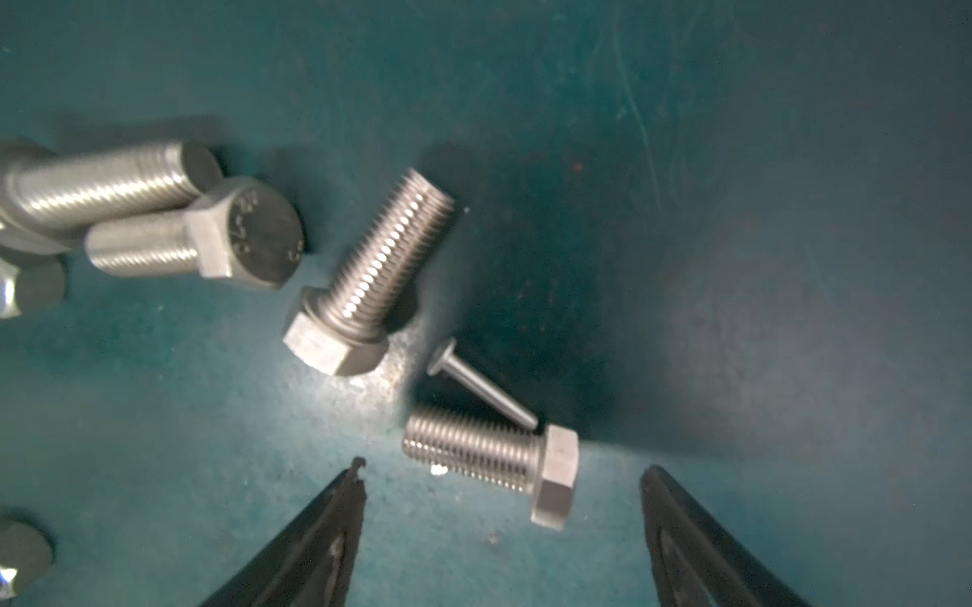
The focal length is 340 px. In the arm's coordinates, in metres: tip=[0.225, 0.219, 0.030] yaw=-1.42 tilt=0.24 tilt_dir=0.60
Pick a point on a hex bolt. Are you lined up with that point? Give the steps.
Hex bolt: pixel (524, 462)
Spot straight below the gripper: (499, 476)
Gap right in the image: about 0.007 m
Gap up in the image: about 0.005 m
Image right, in the arm's axes = (cos(yaw), sin(yaw)) = (cos(-1.42), sin(-1.42)) = (0.150, -0.989)
Image up, in the arm's axes = (-sin(yaw), cos(yaw)) = (0.989, 0.150)
Move = gap right * image right + gap up * image up = 0.007 * (0.150, -0.989) + 0.005 * (0.989, 0.150) = (0.006, -0.006) m
Target = tip + move = (0.225, 0.219) + (0.006, -0.006) = (0.231, 0.213) m
Distance to move = sqrt(0.006^2 + (-0.006)^2) = 0.008 m
Lined up (within 0.02 m)? 0.008 < 0.02, so yes
